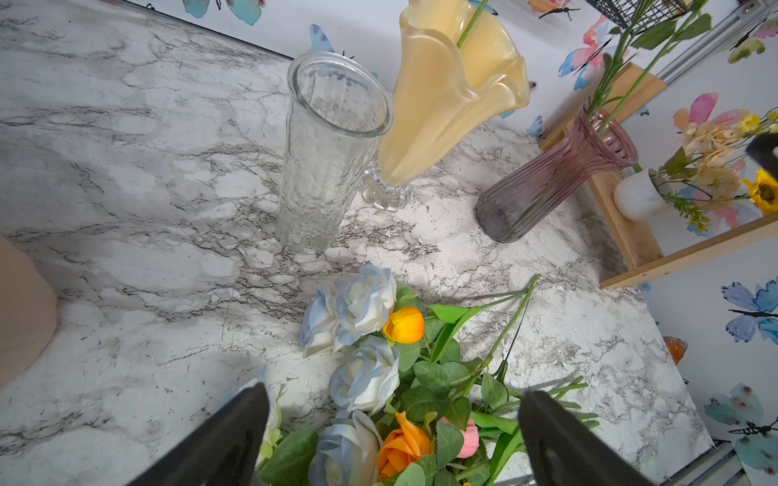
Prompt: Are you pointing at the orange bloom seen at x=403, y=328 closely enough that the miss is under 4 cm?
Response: no

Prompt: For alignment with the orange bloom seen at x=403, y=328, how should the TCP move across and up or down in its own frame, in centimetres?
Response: right 1.0 cm, down 8.5 cm

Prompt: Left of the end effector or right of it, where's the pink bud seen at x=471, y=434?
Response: right

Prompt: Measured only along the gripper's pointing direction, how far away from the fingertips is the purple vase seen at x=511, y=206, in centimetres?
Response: around 34.2 cm

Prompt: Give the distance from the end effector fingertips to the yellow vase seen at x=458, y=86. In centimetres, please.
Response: around 22.4 cm

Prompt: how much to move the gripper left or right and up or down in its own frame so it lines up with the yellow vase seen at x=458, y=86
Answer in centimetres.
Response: right 5.4 cm, up 9.7 cm

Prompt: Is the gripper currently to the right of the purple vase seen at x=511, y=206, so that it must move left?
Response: no

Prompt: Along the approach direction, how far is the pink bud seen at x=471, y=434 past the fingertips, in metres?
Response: around 0.085 m

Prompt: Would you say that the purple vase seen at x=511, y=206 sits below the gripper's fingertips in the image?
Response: no

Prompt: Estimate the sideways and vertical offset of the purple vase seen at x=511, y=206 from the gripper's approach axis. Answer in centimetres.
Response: right 18.5 cm, down 5.0 cm

